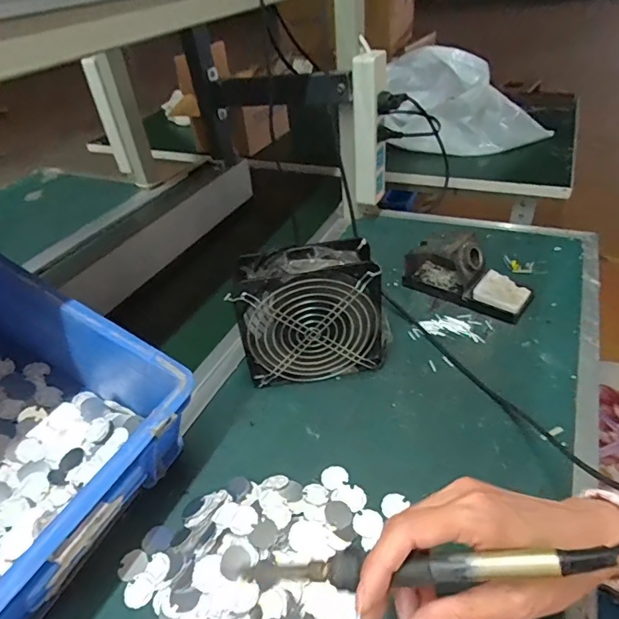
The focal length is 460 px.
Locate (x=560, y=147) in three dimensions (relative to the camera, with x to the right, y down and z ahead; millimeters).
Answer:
(548, -353, 1003)

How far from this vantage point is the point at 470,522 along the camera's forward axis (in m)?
0.240

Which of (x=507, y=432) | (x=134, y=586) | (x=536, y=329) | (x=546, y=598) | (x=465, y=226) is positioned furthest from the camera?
(x=465, y=226)

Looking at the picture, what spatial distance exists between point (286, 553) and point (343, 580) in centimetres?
14.1

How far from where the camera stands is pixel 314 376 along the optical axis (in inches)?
20.63

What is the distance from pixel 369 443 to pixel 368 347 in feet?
0.345

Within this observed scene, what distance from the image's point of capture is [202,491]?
0.436 m

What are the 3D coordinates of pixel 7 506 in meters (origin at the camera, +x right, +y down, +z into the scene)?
(-0.256, 0.167, 0.390)

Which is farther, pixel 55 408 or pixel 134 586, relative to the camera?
pixel 55 408

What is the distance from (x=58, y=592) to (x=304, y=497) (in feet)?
0.696

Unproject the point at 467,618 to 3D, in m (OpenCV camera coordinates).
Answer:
(0.081, 0.158, 0.235)

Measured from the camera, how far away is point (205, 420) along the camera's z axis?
1.652 ft

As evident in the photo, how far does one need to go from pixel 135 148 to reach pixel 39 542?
32.77 inches

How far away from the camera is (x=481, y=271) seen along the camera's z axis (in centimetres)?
60.8

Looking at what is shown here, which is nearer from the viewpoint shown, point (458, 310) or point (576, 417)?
point (576, 417)

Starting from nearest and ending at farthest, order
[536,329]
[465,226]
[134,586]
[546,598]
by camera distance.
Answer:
[546,598], [134,586], [536,329], [465,226]

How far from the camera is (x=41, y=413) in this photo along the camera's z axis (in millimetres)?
455

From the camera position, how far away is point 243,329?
1.547ft

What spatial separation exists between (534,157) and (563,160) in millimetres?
61

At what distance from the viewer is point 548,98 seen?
1.205m

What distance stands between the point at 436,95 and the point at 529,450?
837 mm

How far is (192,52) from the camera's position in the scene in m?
0.701

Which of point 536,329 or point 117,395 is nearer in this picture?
point 117,395
